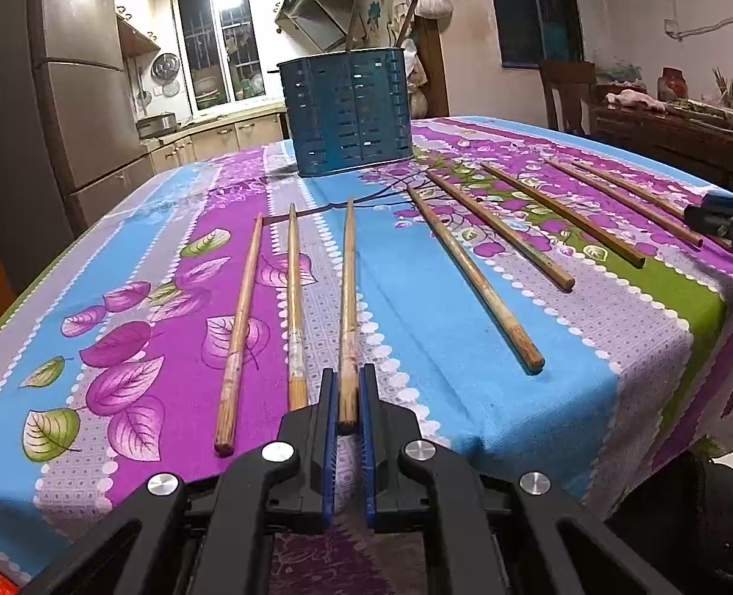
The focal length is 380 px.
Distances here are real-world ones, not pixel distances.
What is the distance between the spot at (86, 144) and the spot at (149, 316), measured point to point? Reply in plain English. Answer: Best guess: 907mm.
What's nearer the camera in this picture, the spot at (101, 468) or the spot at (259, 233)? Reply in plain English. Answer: I'd say the spot at (101, 468).
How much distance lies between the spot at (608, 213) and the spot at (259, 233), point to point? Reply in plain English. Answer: 278mm or so.
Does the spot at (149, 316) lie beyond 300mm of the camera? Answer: nope
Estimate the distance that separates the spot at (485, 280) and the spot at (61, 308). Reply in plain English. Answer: About 300mm.
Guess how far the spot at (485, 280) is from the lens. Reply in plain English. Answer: The spot at (485, 280) sits about 181mm away.
